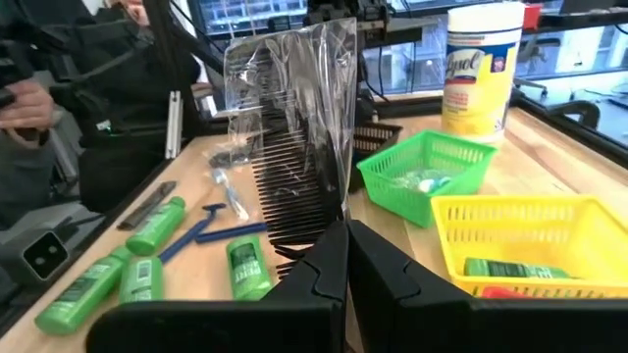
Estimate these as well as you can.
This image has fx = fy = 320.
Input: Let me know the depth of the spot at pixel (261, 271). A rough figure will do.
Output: About 31 centimeters
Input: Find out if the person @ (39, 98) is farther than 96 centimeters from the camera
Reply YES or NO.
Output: NO
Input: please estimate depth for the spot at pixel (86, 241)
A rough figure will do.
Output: About 41 centimeters
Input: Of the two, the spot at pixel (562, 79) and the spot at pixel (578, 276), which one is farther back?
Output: The spot at pixel (562, 79)
